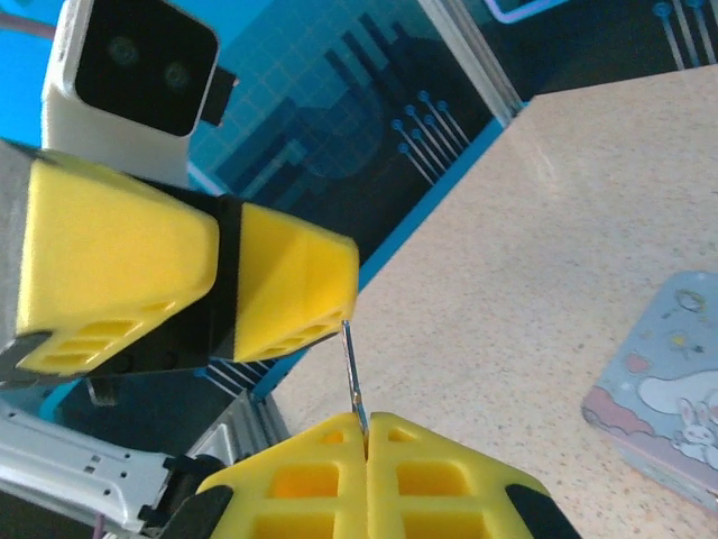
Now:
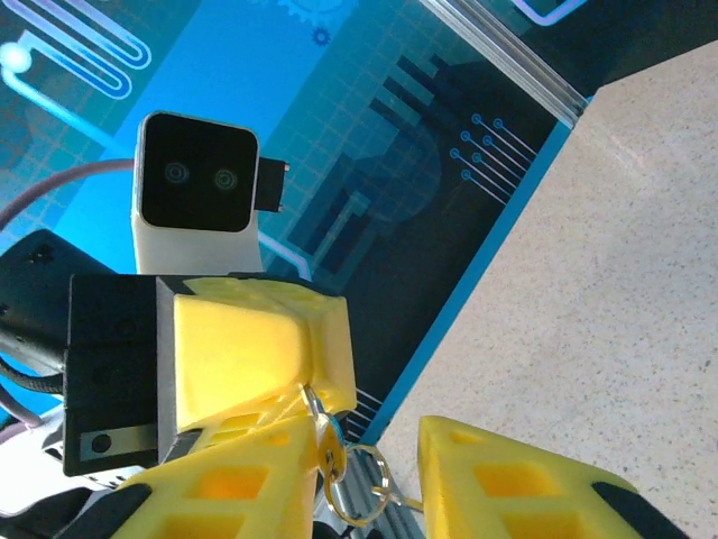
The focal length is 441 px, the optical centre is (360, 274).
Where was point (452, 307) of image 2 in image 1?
[367, 272]
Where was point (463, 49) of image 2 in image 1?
[424, 24]
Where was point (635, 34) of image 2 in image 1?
[576, 53]
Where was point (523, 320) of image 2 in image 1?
[433, 292]
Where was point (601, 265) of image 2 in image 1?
[510, 253]
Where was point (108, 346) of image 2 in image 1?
moved
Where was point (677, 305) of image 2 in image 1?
[566, 296]
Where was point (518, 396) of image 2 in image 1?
[418, 359]
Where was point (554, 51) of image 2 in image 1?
[506, 49]
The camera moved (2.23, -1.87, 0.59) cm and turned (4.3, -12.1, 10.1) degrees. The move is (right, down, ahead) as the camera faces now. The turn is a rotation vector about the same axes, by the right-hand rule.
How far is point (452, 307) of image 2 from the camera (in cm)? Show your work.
Match in image 1: (367, 272)
Lens distortion: small
Without the rotation = (367, 272) rotated by (-4.3, 12.1, -10.1) degrees = (464, 296)
Disparity in x = 464 - 452 = 12 px
Pixels from centre = 464 - 360 = 104 px
Depth = (focal length * move right - pixels from centre * move ahead) / disparity = (441 * 2.23 - 104 * 0.59) / 12 = (983.43 - 61.36) / 12 = 922.07 / 12 = 76.8 cm
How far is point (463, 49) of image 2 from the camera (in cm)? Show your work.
Match in image 1: (424, 24)
Lens distortion: small
Without the rotation = (424, 24) rotated by (-4.3, 12.1, -10.1) degrees = (475, 41)
Disparity in x = 475 - 463 = 12 px
Pixels from centre = 475 - 360 = 115 px
Depth = (focal length * move right - pixels from centre * move ahead) / disparity = (441 * 2.23 - 115 * 0.59) / 12 = (983.43 - 67.85) / 12 = 915.58 / 12 = 76.3 cm
